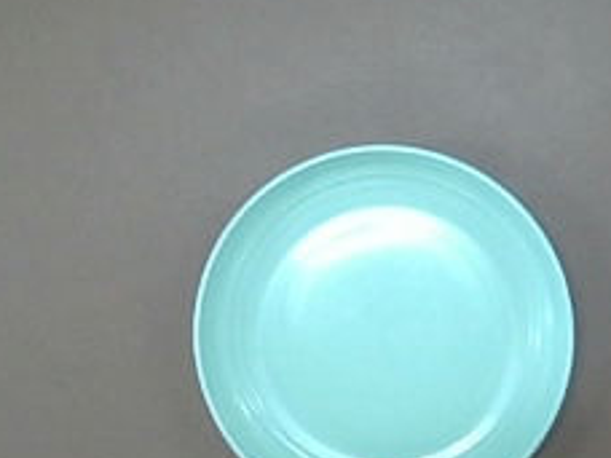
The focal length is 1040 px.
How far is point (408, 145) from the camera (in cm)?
55.3
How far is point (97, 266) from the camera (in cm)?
56.9
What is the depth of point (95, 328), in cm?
57.3
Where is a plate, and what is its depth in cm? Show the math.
Pixel: (384, 306)
Opposite edges: (194, 334), (572, 334)
Span in pixels = 572 - 194 = 378 px
True span ≈ 19.7 cm
Distance = focal length * true span / span in pixels = 1040 * 19.7 / 378 = 54.2 cm
